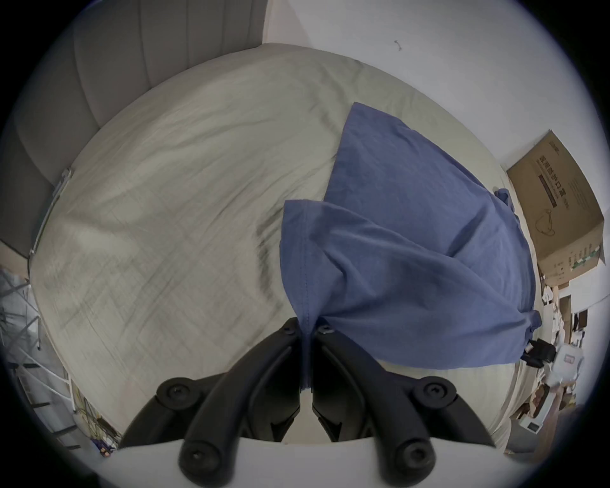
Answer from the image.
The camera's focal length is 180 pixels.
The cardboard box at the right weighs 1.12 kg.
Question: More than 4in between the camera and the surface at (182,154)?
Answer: Yes

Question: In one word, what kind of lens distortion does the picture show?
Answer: Fisheye

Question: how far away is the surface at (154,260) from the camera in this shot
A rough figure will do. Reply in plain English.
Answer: In this image, the depth of the surface at (154,260) is roughly 4in.

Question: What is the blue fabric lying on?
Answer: The blue fabric is lying on a pale, cloth-covered surface that looks like a bed.

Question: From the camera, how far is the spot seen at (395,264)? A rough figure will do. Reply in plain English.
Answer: The range from the camera to the spot seen at (395,264) is 7in.

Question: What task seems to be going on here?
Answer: The gripper seems to be folding a piece of cloth.

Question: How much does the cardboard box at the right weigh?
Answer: The cardboard box weighs 1.12 kg.

